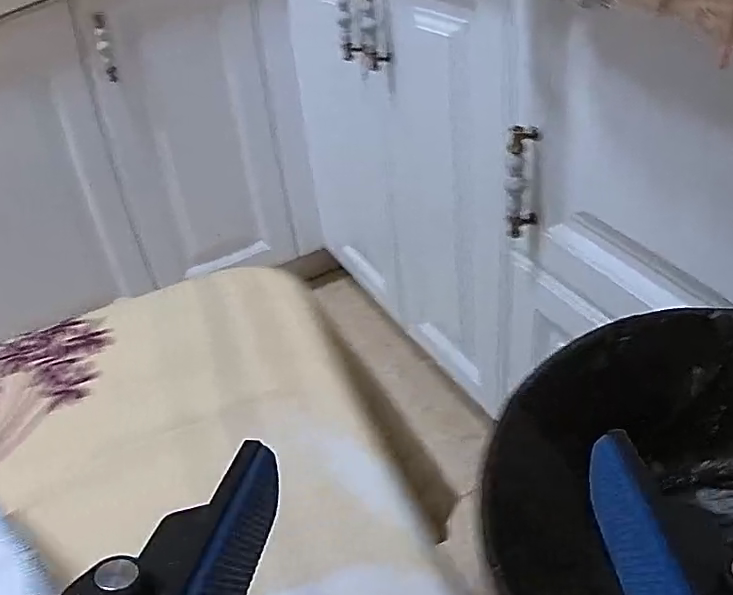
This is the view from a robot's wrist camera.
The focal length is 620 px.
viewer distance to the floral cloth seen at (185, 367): 26 cm
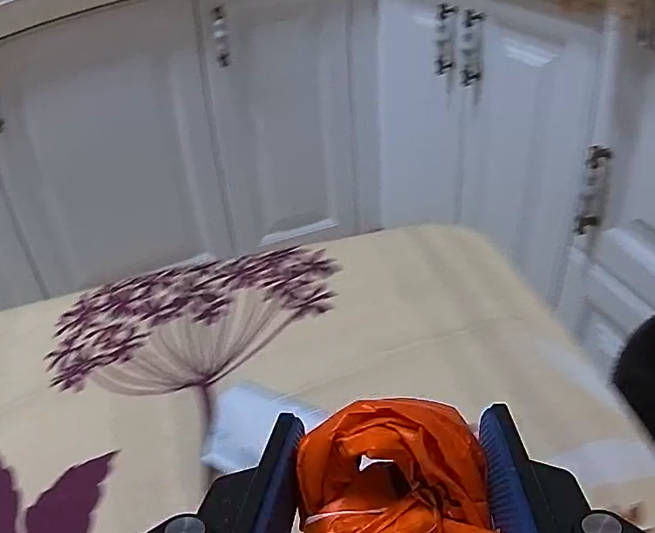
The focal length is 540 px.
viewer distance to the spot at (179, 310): 29 cm
